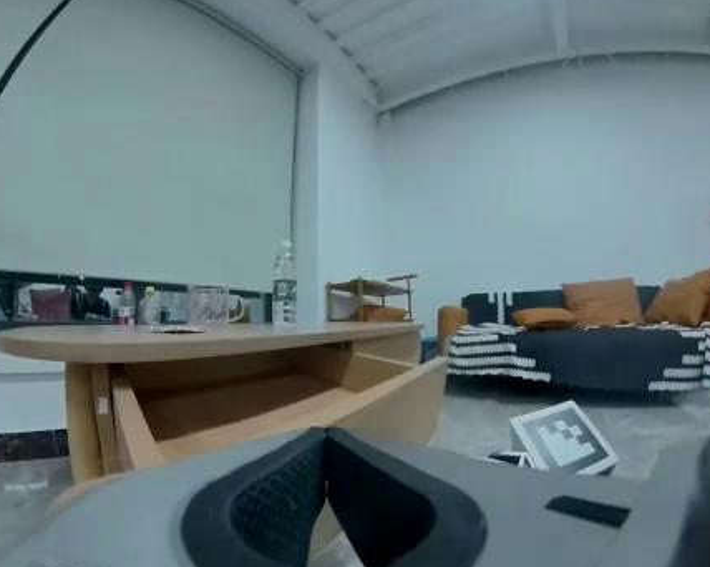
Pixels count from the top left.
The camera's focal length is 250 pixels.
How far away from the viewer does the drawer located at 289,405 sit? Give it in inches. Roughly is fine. ~12 inches
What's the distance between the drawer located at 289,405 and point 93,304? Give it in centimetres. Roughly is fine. ~113 centimetres
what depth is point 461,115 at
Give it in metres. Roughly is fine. ~2.25 metres
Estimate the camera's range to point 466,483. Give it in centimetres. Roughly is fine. ~6 centimetres
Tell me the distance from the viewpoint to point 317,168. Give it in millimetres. ~1647 millimetres
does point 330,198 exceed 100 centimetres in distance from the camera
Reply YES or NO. YES
